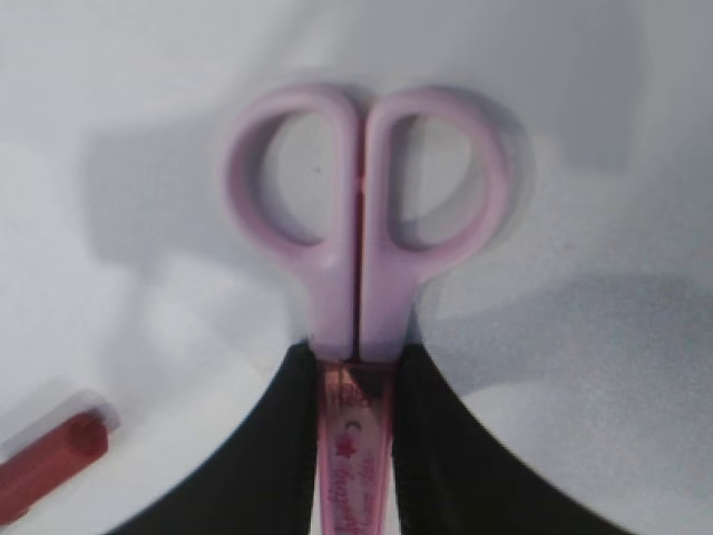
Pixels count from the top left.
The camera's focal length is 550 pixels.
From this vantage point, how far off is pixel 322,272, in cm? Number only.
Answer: 10.5
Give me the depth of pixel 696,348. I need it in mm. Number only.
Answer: 110
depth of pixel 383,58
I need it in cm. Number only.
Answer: 9.3
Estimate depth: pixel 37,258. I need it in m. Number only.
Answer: 0.114
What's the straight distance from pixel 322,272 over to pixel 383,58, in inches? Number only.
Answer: 1.6
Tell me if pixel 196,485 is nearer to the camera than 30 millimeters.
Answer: no
